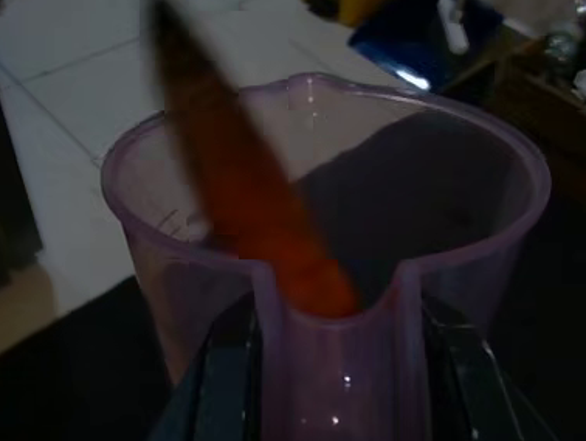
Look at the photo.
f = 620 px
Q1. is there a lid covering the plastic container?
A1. no, its top is open.

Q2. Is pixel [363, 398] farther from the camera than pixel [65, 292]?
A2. No

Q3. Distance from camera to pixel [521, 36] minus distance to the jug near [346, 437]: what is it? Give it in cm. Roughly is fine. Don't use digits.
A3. One hundred fifteen centimetres

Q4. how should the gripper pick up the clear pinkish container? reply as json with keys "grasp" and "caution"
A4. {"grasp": "pinch the side wall near the rim", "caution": "keep it upright and don't squeeze too hard"}

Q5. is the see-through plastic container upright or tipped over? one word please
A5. upright

